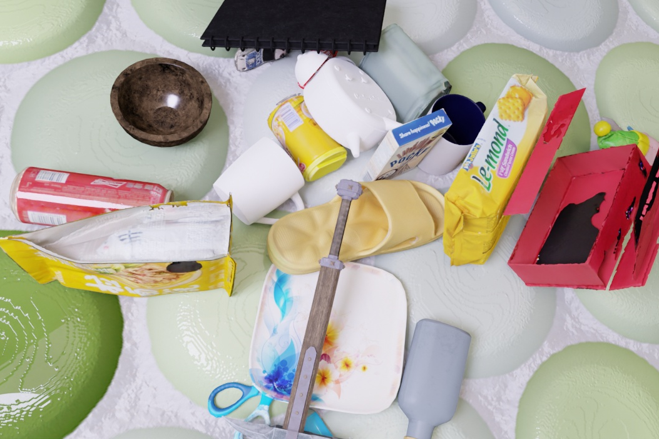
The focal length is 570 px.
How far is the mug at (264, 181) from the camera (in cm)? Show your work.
Opposite edges: (248, 148), (303, 209)
True span ≈ 10.5 cm
Span in pixels = √((303 − 248)² + (209 − 148)²) = 82 px
Depth = focal length × true span / span in pixels = 570 × 10.5 / 82 = 73.0 cm
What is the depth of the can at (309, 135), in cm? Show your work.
Opposite edges: (281, 101), (331, 172)
True span ≈ 11.7 cm
Span in pixels = √((331 − 281)² + (172 − 101)²) = 87 px
Depth = focal length × true span / span in pixels = 570 × 11.7 / 87 = 76.7 cm
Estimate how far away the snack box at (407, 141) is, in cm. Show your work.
Opposite edges: (367, 164), (452, 123)
True span ≈ 12.3 cm
Span in pixels = √((452 − 367)² + (164 − 123)²) = 94 px
Depth = focal length × true span / span in pixels = 570 × 12.3 / 94 = 74.6 cm
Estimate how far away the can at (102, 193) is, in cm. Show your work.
Opposite edges: (13, 179), (171, 200)
True span ≈ 18.9 cm
Span in pixels = √((171 − 13)² + (200 − 179)²) = 159 px
Depth = focal length × true span / span in pixels = 570 × 18.9 / 159 = 67.8 cm
